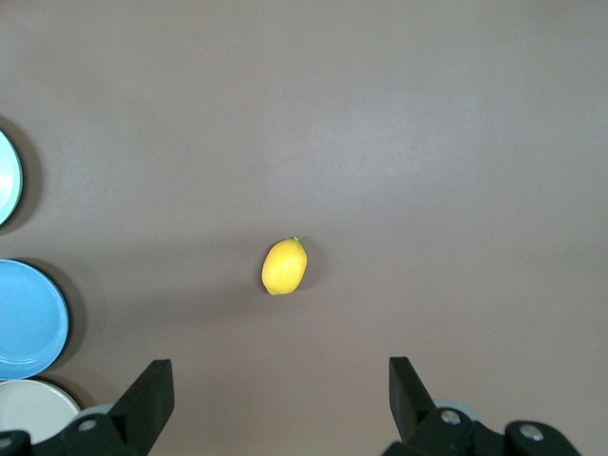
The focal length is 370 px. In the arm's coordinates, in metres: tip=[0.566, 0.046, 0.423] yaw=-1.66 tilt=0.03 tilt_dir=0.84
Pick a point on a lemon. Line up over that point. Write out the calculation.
Lemon: at (283, 268)
Where the gripper would land: (304, 241)
Offset right in the image ~ -0.028 m
Offset up in the image ~ -0.031 m
Image right, in the arm's axes = (cos(yaw), sin(yaw)) = (cos(-1.66), sin(-1.66)) = (-0.089, -0.996)
Image up, in the arm's axes = (-sin(yaw), cos(yaw)) = (0.996, -0.089)
Move = offset right * image right + offset up * image up = -0.028 * (-0.089, -0.996) + (-0.031) * (0.996, -0.089) = (-0.028, 0.031) m
New position = tip + move = (0.566, 0.046) + (-0.028, 0.031) = (0.538, 0.077) m
Distance to move = sqrt((-0.028)**2 + 0.031**2) = 0.042 m
Lined up before moving (within 0.02 m)? 0.042 >= 0.02, so no
